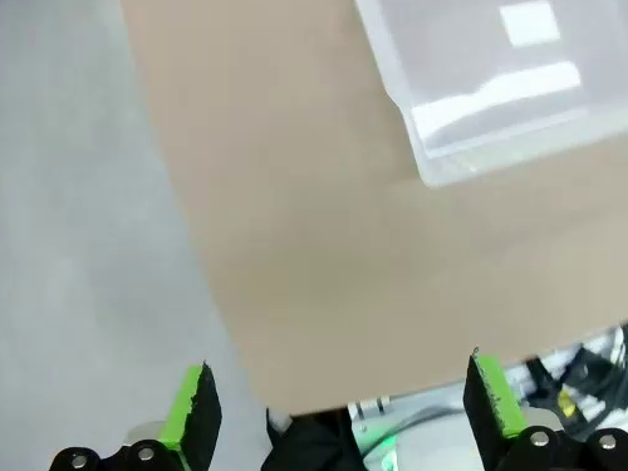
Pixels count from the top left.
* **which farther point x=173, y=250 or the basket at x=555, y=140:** point x=173, y=250
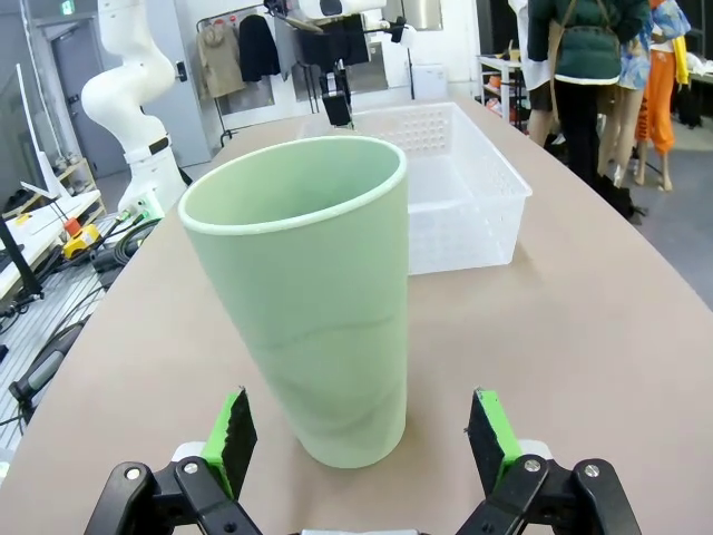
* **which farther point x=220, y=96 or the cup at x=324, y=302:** point x=220, y=96
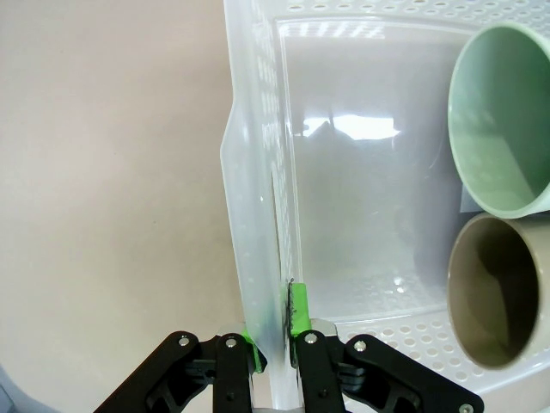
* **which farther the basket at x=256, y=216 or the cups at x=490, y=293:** cups
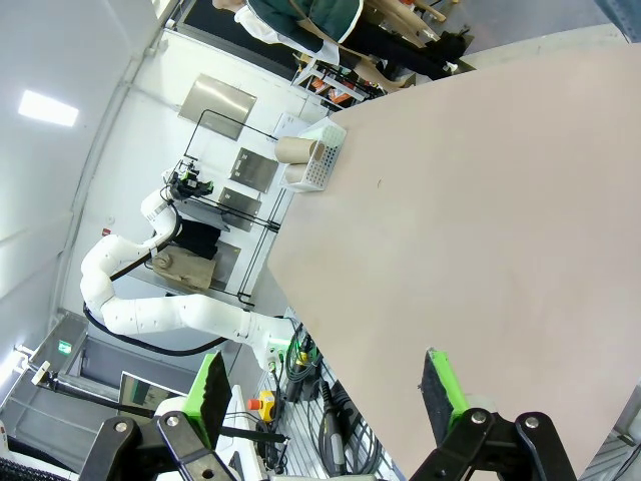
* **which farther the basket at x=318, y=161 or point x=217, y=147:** point x=217, y=147
